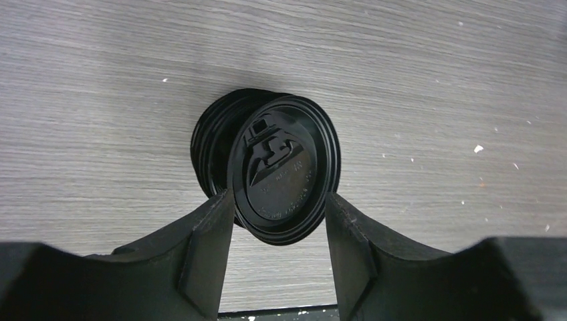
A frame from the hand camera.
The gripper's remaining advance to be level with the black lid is 38 millimetres.
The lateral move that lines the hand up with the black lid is 8 millimetres to the left.
